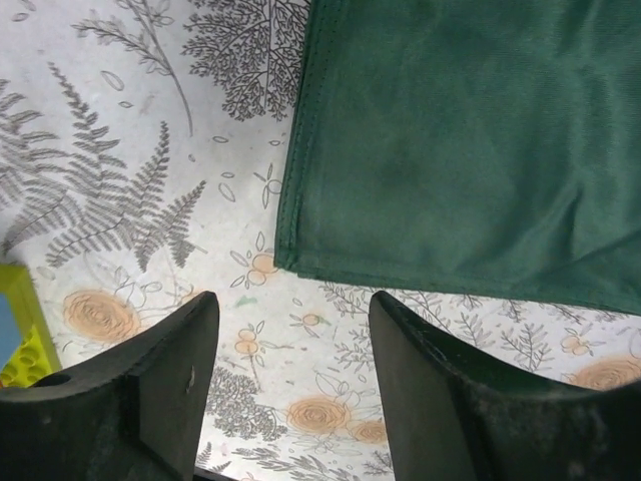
Q: the depth at the spot at pixel (110, 151)? Report lengths in centimetres.
A: 17.0 centimetres
Q: Find the depth of the spot at pixel (314, 154). Report lengths in centimetres.
A: 17.1 centimetres
Q: I'm trying to tell which is farther from the camera, the spot at pixel (491, 226) or the spot at pixel (623, 113).
A: The spot at pixel (491, 226)
